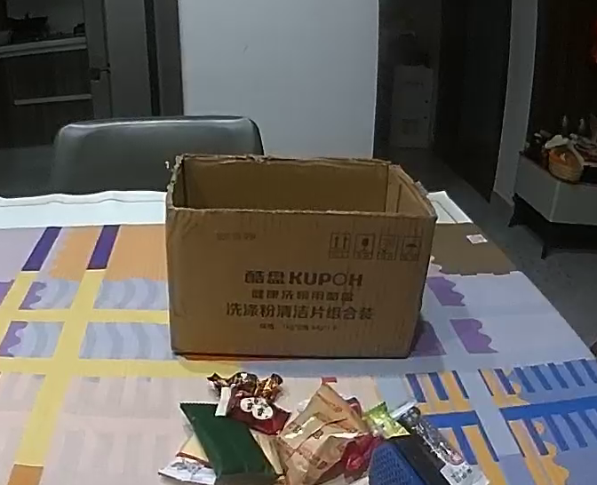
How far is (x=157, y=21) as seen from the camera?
4.724ft

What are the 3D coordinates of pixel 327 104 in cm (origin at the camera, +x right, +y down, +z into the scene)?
(10.1, -41.5, 163.2)

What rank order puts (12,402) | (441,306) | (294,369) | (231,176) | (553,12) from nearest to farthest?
(12,402) < (294,369) < (231,176) < (441,306) < (553,12)

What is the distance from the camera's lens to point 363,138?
1696mm

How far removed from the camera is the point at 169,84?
5.015 ft

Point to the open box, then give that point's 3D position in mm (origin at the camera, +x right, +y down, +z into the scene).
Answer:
(297, 270), at (-1, 23, 463)

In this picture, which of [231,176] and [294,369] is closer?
[294,369]

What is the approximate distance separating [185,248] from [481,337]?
0.334 metres

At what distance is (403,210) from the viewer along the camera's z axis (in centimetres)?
54.3

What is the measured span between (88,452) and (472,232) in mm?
639

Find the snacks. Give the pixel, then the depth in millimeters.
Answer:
(291,443), 369 millimeters

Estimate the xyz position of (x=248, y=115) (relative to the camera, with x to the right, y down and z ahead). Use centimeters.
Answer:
(-13.9, -38.0, 160.2)

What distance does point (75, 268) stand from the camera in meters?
0.631

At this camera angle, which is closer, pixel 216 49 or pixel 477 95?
pixel 216 49

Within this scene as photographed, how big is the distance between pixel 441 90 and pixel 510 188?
109.7cm

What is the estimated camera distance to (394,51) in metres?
3.755

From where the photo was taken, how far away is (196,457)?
1.228 ft

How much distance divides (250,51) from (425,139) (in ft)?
8.345

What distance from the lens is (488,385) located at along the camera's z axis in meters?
0.496
